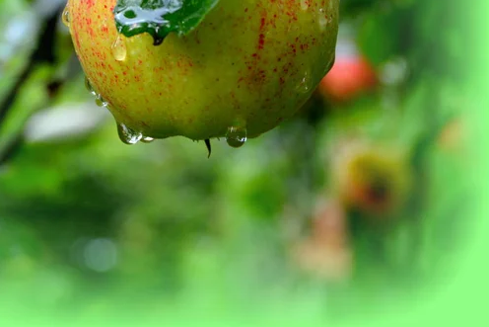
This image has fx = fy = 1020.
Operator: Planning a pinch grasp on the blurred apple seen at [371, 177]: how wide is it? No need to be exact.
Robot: About 57 millimeters, judging by the image.
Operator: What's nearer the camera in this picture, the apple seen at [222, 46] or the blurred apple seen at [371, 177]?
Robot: The apple is closer.
